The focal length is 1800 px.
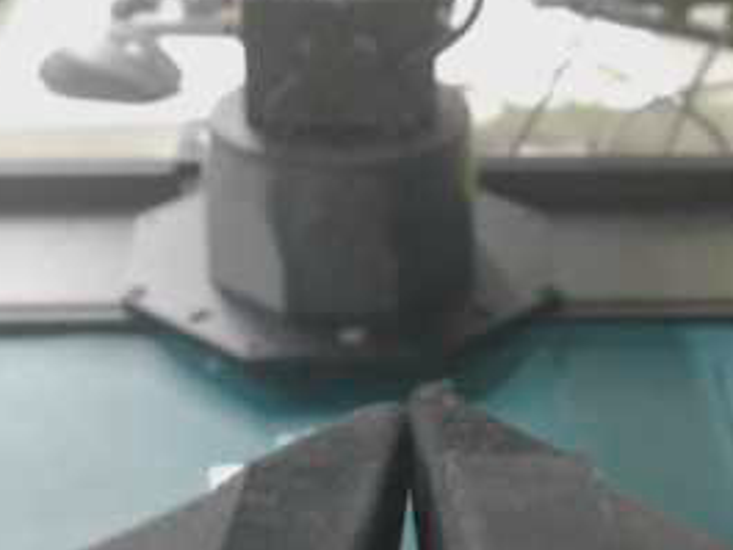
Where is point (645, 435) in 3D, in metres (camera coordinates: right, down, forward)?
(0.115, 0.066, 0.737)

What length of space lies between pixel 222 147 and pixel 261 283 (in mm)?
63

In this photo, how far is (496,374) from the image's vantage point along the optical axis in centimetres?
78.3

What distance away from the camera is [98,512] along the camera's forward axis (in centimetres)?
68.4

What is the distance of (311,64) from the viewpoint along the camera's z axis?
74.1cm

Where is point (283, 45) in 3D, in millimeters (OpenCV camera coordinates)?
(-34, -93, 737)

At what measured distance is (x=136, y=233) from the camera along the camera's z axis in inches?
34.55

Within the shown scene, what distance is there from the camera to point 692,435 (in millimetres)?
737

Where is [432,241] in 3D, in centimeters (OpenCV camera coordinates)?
(2.9, -1.4, 78.6)

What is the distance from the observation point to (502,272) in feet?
2.76

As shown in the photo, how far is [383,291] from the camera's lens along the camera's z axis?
782 mm

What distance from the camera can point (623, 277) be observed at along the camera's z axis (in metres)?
0.87

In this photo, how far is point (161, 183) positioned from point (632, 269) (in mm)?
254

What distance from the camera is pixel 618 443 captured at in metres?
0.73
